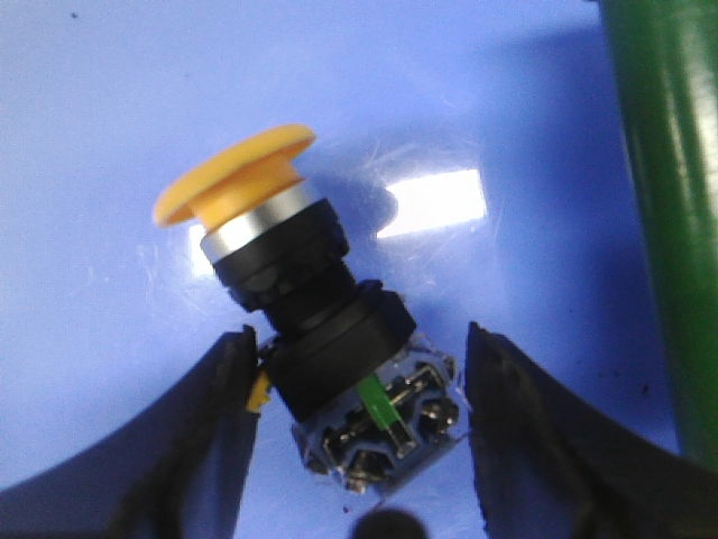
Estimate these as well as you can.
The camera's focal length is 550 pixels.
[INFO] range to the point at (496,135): 16.4 cm
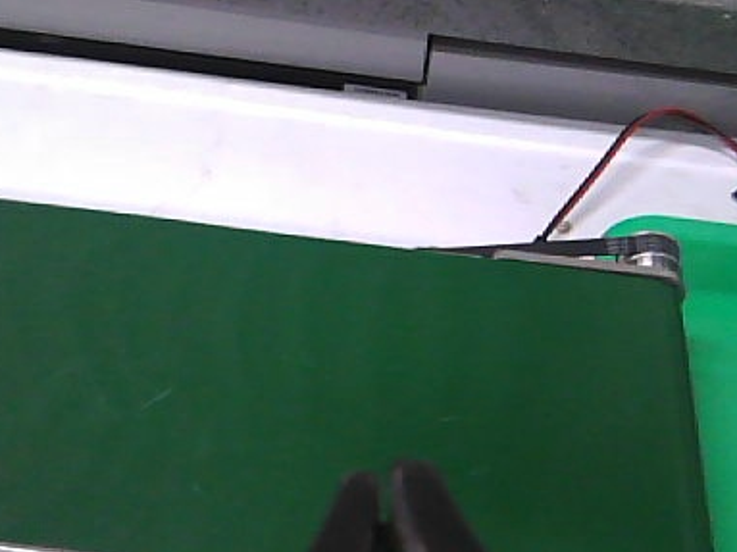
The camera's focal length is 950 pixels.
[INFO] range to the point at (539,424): 33.9 cm
